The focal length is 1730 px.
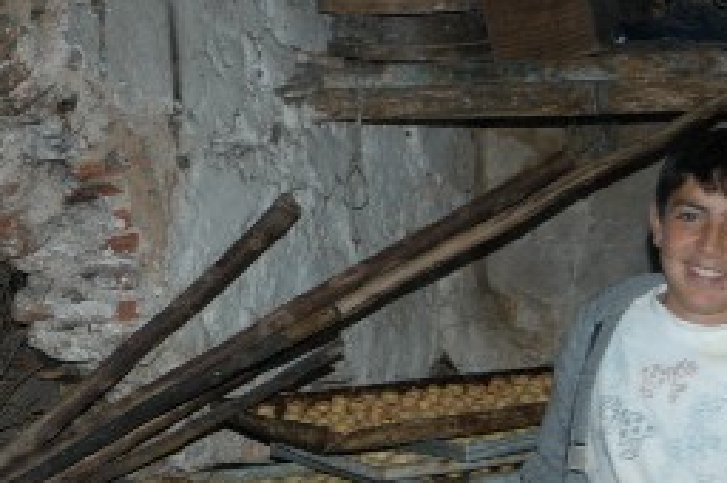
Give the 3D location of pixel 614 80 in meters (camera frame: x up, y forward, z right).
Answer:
(0.47, 5.23, 0.74)

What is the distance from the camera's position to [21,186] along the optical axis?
15.5 feet

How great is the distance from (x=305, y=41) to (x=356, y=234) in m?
0.66

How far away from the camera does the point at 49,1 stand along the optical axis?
445cm

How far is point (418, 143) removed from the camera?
6.14 metres

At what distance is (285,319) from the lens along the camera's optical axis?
4.65 m

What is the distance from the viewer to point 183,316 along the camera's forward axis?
4.72 meters

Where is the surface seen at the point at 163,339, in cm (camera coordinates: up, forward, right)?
(-27, 475, -55)

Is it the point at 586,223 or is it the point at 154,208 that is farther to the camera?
the point at 586,223

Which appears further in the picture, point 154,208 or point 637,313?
point 154,208

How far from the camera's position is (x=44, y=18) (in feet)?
14.6

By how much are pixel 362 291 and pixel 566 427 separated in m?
1.48

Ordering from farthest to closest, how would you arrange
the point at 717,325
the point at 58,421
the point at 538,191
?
1. the point at 538,191
2. the point at 58,421
3. the point at 717,325

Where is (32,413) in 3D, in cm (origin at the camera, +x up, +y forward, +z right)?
(-54, 535, -103)

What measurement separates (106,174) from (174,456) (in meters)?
0.83

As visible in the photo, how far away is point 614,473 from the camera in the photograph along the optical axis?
3229mm

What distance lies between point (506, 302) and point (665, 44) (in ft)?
5.17

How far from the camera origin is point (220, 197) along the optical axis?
16.7 ft

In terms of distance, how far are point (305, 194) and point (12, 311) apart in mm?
1015

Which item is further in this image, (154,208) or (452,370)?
(452,370)

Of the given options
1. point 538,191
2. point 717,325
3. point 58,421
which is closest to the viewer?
point 717,325

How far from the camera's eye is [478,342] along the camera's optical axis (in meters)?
6.47

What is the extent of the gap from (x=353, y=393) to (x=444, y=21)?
1.27m
